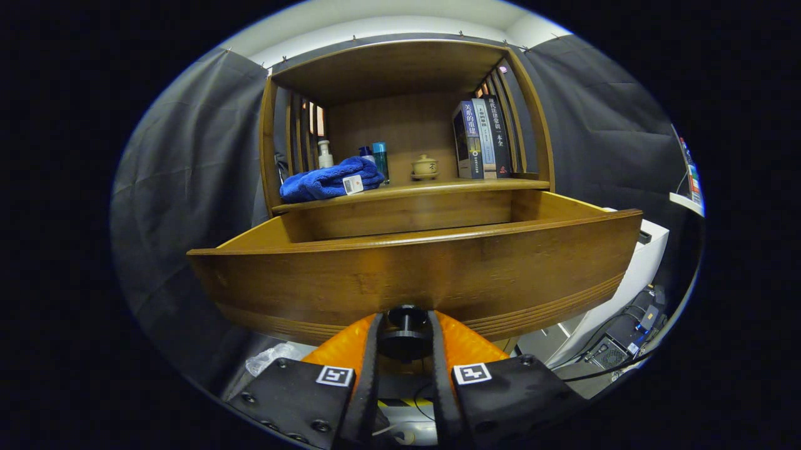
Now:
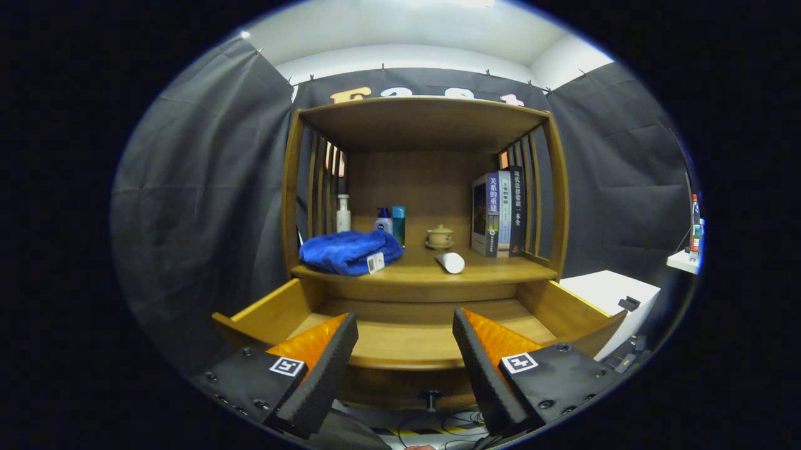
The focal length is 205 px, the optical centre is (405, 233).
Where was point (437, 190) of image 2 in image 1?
[417, 128]
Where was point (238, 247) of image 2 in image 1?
[232, 219]
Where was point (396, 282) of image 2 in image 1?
[373, 196]
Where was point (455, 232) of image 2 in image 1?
[440, 161]
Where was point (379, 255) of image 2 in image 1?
[356, 177]
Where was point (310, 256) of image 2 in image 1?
[288, 189]
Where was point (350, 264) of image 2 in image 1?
[325, 184]
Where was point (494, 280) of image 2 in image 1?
[480, 187]
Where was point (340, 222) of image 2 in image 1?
[322, 165]
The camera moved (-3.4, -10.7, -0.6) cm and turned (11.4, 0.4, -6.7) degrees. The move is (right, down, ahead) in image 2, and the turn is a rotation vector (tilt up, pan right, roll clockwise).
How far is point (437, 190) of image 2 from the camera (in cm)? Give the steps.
Same point in image 1: (417, 128)
Lens distortion: too large to triangulate
Depth ≈ 69.5 cm
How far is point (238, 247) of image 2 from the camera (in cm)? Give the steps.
Same point in image 1: (232, 219)
Lens distortion: too large to triangulate
Depth ≈ 75.1 cm
